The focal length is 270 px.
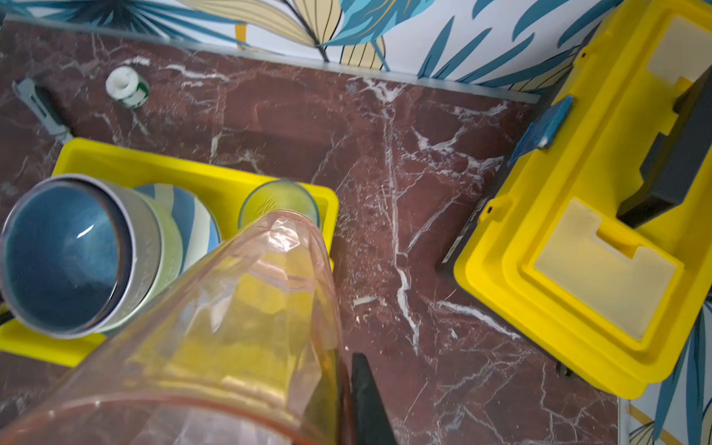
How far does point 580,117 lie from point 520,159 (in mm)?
56

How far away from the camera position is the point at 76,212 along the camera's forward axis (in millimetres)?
288

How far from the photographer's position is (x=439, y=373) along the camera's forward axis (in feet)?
1.274

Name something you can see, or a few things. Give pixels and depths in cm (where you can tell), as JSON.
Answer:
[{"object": "clear pinkish tumbler", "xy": [236, 330]}, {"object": "yellow toolbox", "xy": [586, 227], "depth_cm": 24.2}, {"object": "clear greenish tumbler", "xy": [279, 198]}, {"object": "blue bowl", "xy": [62, 260], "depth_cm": 28.5}, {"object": "small white tape roll", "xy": [127, 85], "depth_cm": 41.5}, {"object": "metal wrench", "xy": [40, 105], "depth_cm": 41.6}]

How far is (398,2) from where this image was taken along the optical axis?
0.360 m

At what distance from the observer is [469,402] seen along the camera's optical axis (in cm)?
38.4

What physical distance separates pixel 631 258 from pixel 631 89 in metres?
0.149

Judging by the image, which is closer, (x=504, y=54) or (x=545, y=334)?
(x=545, y=334)

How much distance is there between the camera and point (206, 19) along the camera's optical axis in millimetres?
429

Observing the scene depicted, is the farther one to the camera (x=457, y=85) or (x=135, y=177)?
(x=457, y=85)

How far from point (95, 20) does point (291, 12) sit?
40.2 centimetres

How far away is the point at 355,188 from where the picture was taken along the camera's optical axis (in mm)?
425

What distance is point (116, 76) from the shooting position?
1.365ft

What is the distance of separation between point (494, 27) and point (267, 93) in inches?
14.02

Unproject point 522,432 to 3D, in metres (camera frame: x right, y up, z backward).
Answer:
(0.222, -0.262, -0.381)

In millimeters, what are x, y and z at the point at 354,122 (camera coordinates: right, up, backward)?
(-4, 157, -441)

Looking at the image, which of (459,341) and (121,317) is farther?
(459,341)

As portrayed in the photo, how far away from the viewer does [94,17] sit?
460 millimetres
